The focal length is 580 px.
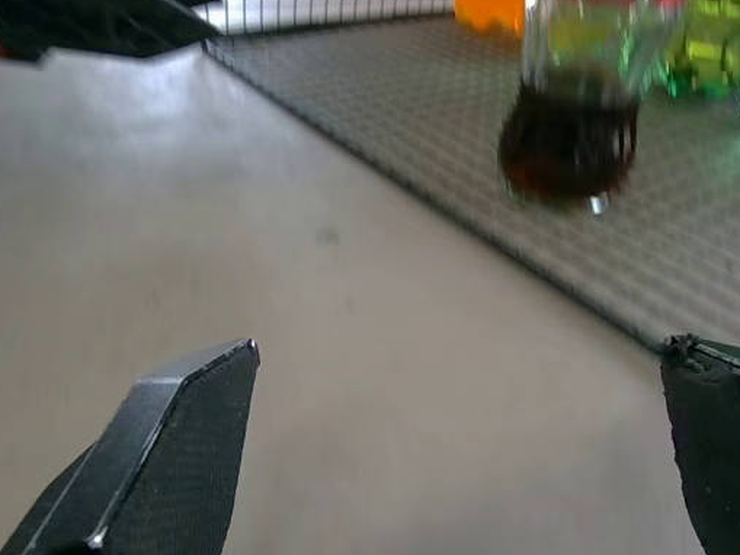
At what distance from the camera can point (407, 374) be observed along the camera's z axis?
0.154m

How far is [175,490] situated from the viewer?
0.069 meters

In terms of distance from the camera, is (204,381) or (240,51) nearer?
(204,381)

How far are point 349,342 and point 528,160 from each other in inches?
4.64

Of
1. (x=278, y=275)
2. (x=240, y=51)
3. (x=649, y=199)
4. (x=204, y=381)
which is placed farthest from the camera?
(x=240, y=51)

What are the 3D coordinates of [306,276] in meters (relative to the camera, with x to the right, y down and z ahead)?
(-0.020, 0.000, 0.187)

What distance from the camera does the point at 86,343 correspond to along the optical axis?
0.535 ft

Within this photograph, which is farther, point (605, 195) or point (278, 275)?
point (605, 195)

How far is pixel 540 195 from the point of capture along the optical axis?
0.232m

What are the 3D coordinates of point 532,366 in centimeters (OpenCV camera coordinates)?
(4.6, 2.5, 15.7)

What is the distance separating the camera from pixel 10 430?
0.140 metres

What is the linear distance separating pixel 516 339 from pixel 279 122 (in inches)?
6.81

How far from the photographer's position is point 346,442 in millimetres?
133

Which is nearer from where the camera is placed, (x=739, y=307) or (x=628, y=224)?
(x=739, y=307)

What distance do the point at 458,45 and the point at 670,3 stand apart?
0.208m

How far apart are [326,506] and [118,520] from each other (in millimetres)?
64

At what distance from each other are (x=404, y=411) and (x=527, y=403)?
0.032m

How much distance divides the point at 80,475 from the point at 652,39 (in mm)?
220

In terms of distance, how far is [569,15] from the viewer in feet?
0.656

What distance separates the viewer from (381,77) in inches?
13.15

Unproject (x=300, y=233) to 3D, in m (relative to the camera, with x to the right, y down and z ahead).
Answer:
(-0.025, -0.016, 0.208)

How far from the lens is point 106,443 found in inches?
2.62

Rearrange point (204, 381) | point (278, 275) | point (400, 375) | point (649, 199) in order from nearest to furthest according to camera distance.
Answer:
1. point (204, 381)
2. point (400, 375)
3. point (278, 275)
4. point (649, 199)
